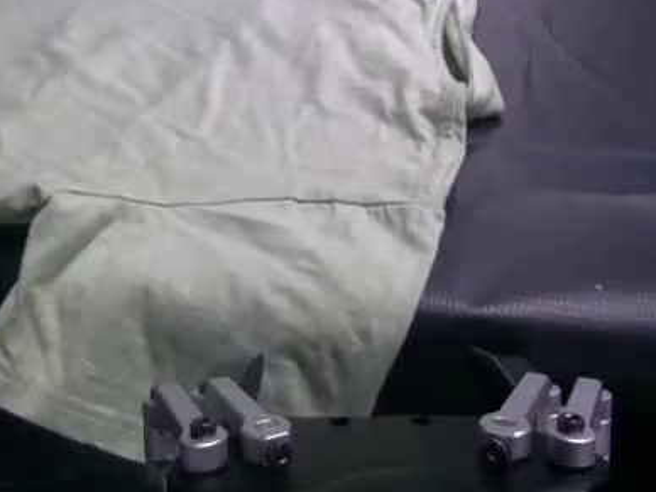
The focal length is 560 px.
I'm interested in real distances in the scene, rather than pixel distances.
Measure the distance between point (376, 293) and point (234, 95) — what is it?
18.3cm

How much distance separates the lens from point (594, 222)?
0.852ft

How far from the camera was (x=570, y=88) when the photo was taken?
34.4cm

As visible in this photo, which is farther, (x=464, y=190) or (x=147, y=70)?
(x=147, y=70)

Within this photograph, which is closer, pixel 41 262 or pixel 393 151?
pixel 41 262

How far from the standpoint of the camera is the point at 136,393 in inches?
9.06

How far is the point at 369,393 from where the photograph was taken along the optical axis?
23.1 centimetres

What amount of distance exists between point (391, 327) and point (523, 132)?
156 mm

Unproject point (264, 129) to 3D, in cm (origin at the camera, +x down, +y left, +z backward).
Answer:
(-6.8, 3.7, -32.4)

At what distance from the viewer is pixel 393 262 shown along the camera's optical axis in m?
0.245

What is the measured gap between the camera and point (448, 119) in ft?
1.040

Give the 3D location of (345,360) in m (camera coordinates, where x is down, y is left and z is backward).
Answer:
(0.047, -0.007, -0.231)

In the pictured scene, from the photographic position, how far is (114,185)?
0.294 metres

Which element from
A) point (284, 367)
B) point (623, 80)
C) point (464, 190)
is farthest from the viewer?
point (623, 80)

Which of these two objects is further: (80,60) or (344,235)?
(80,60)

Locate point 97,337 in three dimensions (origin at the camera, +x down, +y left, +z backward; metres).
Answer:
(0.038, 0.097, -0.238)

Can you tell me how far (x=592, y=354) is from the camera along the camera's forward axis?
0.745 ft

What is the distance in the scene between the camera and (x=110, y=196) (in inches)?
11.19

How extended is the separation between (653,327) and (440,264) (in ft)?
0.294

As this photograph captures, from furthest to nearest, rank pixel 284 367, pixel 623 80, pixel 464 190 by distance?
pixel 623 80 → pixel 464 190 → pixel 284 367

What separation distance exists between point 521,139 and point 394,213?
9.8 cm

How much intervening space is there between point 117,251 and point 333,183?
10.9 cm

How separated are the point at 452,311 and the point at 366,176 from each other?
3.57 inches
